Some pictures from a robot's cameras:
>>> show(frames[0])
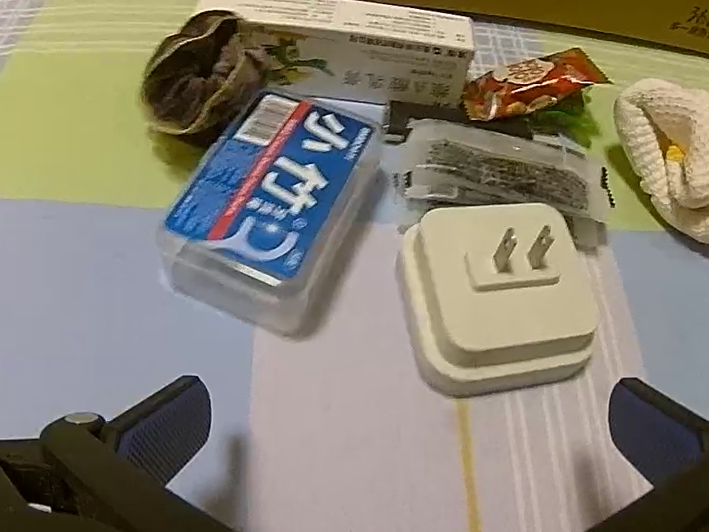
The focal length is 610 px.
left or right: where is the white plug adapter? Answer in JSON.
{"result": "right"}

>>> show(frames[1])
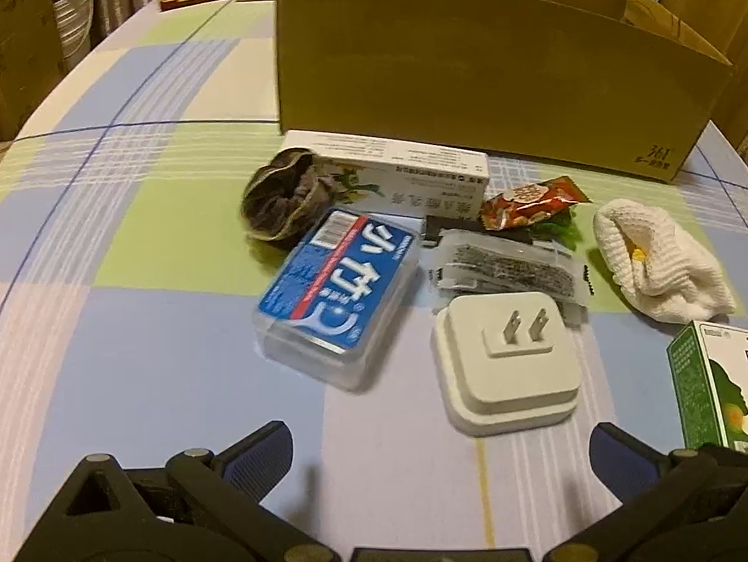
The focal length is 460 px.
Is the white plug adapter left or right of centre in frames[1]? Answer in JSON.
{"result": "right"}

